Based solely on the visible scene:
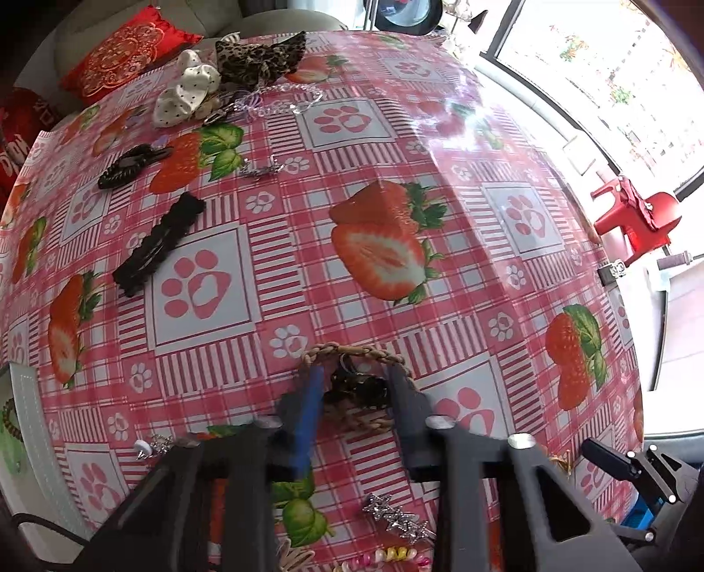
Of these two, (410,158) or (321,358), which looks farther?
(410,158)

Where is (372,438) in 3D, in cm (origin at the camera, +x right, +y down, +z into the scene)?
(0.9, 7.2, 12.9)

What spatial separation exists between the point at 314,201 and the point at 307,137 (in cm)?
6.8

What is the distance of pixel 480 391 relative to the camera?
0.142 metres

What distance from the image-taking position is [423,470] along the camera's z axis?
0.064 meters

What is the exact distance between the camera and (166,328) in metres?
0.131

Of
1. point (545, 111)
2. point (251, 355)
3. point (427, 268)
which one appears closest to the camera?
point (251, 355)

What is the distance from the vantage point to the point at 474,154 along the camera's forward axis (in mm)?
203

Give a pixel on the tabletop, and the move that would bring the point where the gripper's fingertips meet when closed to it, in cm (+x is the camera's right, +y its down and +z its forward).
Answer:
(308, 246), offset (-2.7, -6.7, 2.6)

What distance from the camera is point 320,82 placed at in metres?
0.214

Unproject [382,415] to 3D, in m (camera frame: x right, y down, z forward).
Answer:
(0.014, 0.060, 0.133)

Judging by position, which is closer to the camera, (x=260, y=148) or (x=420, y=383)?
(x=420, y=383)

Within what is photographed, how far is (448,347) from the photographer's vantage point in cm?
14.8

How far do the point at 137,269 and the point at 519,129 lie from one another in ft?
1.320

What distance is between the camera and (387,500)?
0.388 ft

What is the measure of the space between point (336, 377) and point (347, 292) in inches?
1.86

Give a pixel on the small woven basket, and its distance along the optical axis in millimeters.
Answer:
(352, 352), 136 millimeters

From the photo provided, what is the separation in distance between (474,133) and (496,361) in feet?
0.711

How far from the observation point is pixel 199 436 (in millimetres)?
117
